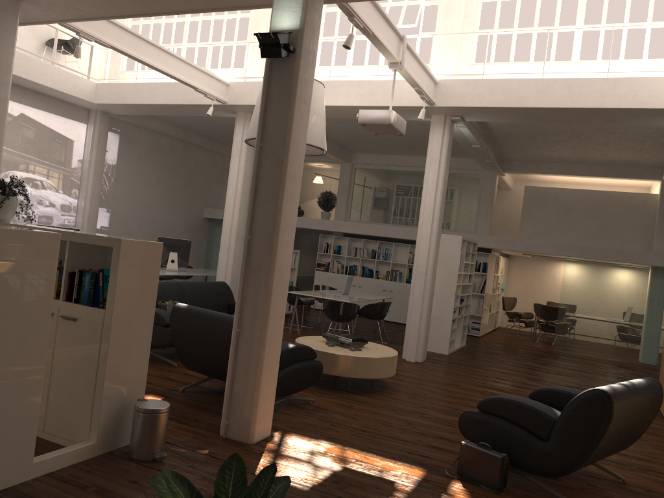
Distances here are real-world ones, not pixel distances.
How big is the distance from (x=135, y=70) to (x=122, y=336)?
12.3 meters

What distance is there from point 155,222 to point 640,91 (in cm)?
1405

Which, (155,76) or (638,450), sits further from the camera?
(155,76)

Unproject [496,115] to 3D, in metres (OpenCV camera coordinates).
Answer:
(3.17, -2.58, 11.08)

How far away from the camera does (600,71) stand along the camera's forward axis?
10.8 metres

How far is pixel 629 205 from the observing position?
53.6 feet

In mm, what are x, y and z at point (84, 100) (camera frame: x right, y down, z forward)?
(-6219, -3725, 14456)

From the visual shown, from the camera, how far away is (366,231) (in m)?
18.0

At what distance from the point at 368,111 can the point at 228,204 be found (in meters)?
5.78

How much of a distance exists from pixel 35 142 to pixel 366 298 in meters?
9.03

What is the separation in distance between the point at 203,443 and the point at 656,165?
47.4 feet

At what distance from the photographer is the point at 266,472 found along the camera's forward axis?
9.59 ft

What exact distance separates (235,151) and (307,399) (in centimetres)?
766

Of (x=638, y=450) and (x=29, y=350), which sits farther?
(x=638, y=450)

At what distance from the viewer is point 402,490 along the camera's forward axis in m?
5.09

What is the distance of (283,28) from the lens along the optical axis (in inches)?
230

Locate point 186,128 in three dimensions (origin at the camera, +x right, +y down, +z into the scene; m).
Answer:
(-4.65, -3.86, 18.36)

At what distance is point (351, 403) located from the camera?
25.7 feet

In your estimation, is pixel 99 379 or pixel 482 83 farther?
pixel 482 83

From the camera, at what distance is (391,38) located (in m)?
8.56

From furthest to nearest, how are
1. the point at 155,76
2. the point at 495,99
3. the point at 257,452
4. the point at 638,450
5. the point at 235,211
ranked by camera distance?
the point at 155,76, the point at 235,211, the point at 495,99, the point at 638,450, the point at 257,452

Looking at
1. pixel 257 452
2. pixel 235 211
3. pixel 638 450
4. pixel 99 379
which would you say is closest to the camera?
pixel 99 379

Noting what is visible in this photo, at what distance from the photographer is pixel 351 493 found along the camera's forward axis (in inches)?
193
